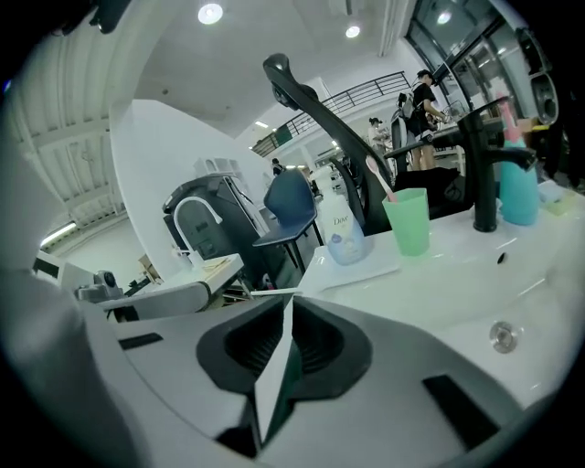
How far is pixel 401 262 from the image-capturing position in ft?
0.546

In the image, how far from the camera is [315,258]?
0.290 m

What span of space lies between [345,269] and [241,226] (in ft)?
2.889

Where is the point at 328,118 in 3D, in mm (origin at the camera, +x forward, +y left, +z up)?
(261, -83, 257)

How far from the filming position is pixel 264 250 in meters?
0.999

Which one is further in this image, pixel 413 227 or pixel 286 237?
pixel 286 237

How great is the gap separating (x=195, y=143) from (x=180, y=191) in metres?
1.902

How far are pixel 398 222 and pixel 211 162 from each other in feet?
8.141

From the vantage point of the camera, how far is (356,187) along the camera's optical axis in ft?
1.397

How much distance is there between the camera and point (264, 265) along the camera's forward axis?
0.958m

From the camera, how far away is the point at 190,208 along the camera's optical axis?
0.787 m

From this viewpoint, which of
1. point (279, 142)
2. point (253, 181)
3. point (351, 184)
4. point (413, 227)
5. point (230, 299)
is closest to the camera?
point (413, 227)

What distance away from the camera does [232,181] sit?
103.9 cm

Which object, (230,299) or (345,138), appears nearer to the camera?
(345,138)

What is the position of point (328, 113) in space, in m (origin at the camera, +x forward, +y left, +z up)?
(0.253, -0.082, 0.264)

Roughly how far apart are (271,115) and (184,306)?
18.835 ft

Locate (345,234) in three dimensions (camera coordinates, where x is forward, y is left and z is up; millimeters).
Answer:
(203, -82, -7)

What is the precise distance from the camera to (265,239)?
0.873 metres

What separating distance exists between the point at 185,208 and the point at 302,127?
183.72 inches

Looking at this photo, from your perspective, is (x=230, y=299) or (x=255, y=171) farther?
(x=255, y=171)

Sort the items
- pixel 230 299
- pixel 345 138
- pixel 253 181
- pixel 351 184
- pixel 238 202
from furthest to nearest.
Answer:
pixel 253 181 → pixel 238 202 → pixel 230 299 → pixel 351 184 → pixel 345 138

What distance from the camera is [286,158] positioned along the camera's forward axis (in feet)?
14.741

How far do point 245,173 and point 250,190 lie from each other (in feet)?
1.332
